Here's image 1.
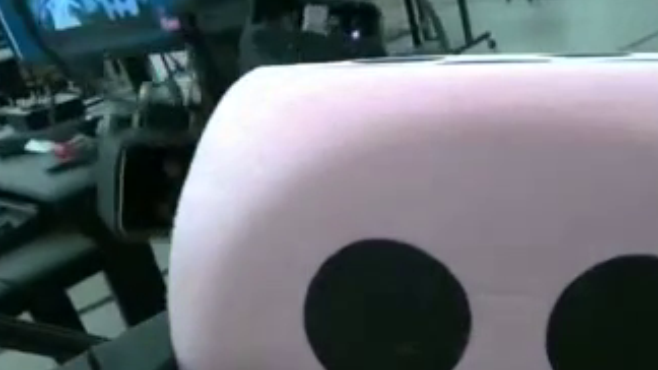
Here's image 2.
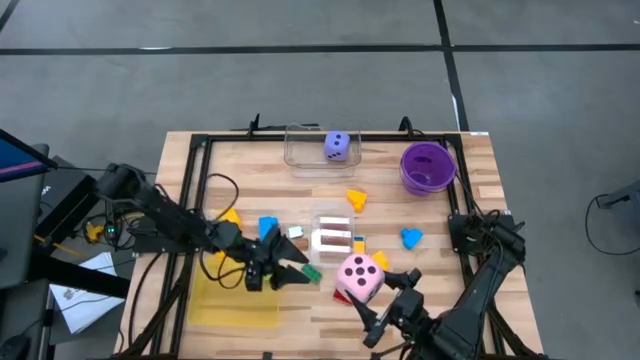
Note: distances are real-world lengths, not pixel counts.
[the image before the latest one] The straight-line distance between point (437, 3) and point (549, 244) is 579 cm.
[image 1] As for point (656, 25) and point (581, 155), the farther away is point (656, 25).
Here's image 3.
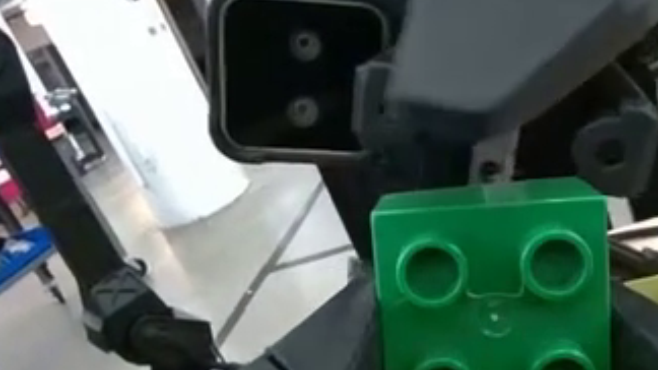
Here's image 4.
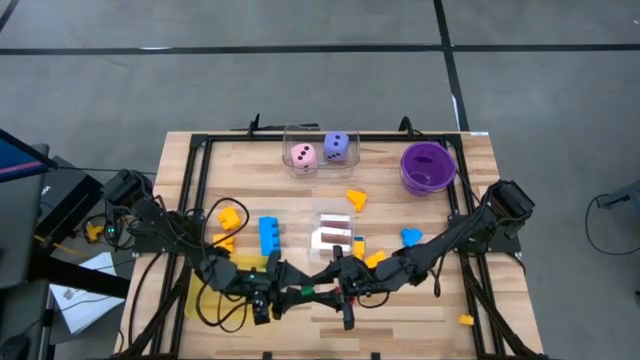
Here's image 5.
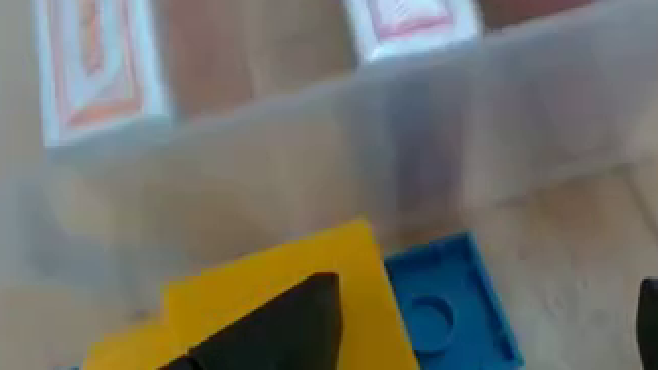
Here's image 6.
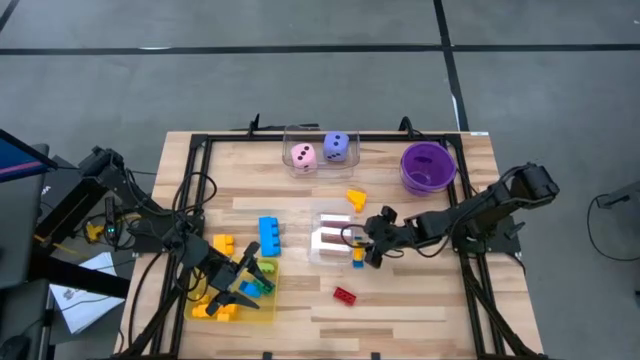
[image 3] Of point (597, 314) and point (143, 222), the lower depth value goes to point (597, 314).
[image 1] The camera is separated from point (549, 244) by 6 cm.
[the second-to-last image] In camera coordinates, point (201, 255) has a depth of 16 cm.
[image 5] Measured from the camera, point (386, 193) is 15 cm away.
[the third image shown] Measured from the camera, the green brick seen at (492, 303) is 9 cm away.
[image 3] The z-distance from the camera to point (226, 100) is 17 cm.
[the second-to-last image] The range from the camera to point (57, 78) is 11 cm.
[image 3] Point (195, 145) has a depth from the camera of 454 cm.
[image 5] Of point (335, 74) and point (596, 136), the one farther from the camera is point (335, 74).
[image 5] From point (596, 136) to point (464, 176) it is 3 cm.
